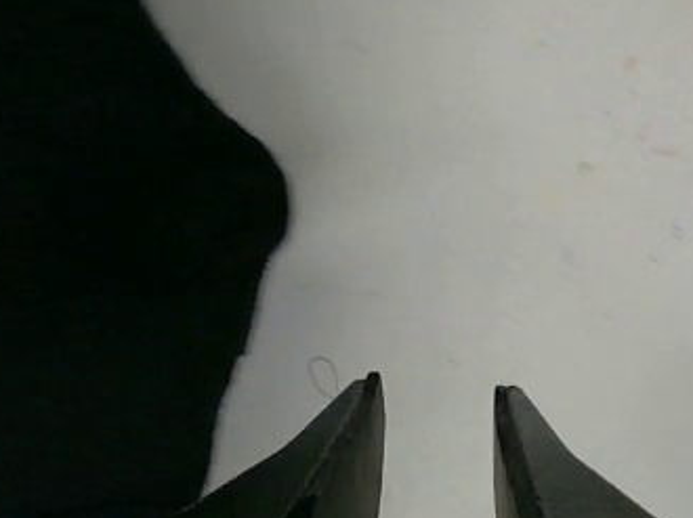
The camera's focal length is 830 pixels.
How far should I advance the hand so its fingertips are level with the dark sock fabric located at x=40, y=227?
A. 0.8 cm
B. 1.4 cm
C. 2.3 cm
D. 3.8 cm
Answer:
D.
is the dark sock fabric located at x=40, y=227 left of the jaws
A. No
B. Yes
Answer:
B.
